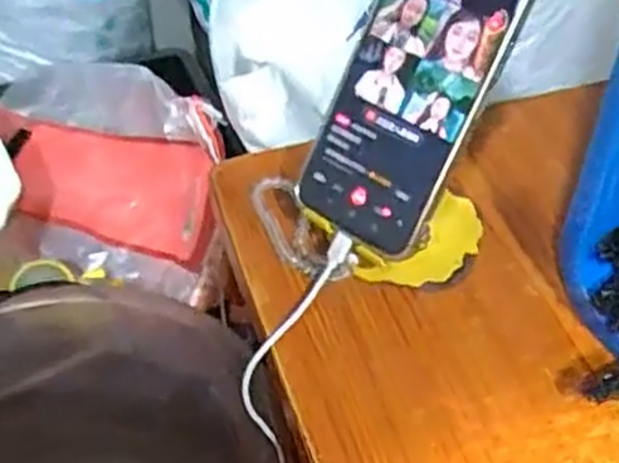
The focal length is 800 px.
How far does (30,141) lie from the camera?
1.01 meters

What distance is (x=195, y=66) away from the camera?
1.19 m

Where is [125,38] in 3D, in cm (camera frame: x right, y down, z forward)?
(-25.8, -27.1, 115.2)

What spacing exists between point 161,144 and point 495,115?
46.5cm

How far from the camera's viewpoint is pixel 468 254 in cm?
47.9

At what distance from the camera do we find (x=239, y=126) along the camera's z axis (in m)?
0.62

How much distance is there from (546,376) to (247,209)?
200 mm

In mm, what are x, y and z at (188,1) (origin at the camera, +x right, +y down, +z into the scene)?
(-162, -308, 1096)

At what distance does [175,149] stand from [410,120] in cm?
53.2

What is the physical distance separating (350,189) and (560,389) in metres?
0.15

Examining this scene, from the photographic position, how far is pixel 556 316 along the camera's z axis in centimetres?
45.3

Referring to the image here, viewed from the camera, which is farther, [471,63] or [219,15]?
[219,15]

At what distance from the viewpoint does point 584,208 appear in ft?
1.32

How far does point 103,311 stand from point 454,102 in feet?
1.34

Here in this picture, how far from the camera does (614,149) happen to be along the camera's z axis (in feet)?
1.25

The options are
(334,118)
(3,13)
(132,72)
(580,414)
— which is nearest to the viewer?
(580,414)

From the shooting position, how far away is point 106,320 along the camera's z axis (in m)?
0.71

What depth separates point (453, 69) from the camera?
41.1cm

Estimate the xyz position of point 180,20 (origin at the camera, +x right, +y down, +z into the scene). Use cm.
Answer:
(-17.7, -29.0, 112.6)

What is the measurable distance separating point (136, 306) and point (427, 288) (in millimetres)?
326

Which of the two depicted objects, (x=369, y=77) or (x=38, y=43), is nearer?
(x=369, y=77)

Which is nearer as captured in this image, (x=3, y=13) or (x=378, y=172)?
(x=378, y=172)

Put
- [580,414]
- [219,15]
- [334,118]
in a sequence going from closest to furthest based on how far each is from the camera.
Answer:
[580,414] < [334,118] < [219,15]
